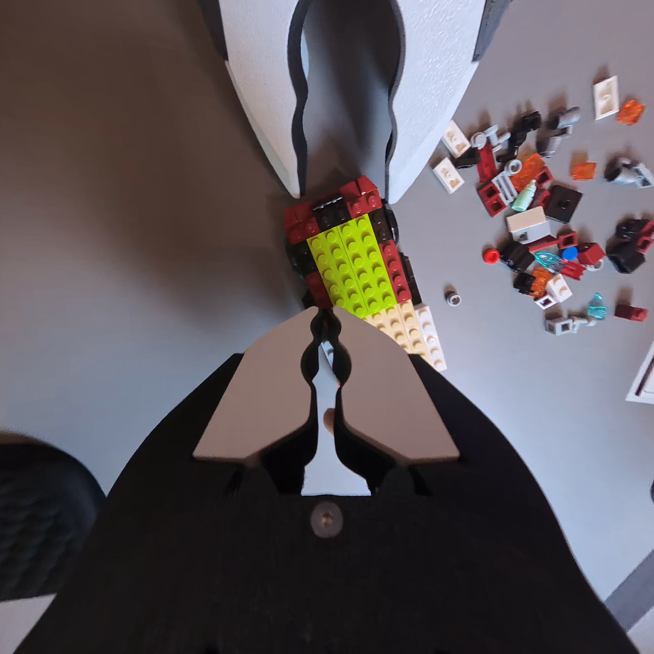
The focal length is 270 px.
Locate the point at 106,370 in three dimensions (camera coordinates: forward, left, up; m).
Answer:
(0.177, 0.142, -0.028)

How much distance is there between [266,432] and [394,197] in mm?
116

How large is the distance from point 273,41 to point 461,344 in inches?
6.73

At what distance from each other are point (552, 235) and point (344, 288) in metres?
0.126

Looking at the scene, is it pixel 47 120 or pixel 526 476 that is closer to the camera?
pixel 526 476

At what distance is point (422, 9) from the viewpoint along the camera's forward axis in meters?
0.078

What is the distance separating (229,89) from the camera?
0.447ft

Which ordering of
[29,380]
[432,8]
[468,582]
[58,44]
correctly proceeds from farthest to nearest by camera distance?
[29,380] > [58,44] > [432,8] > [468,582]

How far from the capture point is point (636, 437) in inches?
7.75

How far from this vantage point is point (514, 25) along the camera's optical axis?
13.1cm

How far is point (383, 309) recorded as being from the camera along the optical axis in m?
0.145

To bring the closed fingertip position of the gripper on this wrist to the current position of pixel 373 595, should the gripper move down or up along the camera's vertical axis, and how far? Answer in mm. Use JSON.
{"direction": "down", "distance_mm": 48}

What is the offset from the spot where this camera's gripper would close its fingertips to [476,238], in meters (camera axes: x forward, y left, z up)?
(0.014, -0.087, 0.043)

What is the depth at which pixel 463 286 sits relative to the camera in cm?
16.6

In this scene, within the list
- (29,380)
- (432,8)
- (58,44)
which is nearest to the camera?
(432,8)

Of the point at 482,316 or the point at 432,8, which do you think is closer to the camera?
the point at 432,8

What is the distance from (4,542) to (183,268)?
230 mm

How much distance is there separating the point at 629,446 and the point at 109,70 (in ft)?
1.287

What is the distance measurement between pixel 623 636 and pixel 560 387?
0.184 meters

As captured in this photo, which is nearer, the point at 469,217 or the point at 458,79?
the point at 458,79

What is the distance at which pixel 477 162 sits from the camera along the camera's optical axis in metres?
0.140

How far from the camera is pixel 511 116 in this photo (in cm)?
14.1

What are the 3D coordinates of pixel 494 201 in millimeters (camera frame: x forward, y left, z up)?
(151, -92, 69)

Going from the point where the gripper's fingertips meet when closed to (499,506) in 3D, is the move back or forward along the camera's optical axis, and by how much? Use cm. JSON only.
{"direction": "back", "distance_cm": 8.9}

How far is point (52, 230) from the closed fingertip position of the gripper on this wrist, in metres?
0.159

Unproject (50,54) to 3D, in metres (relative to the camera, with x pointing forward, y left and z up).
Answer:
(0.131, 0.132, 0.130)

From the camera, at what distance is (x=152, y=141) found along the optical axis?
142 mm
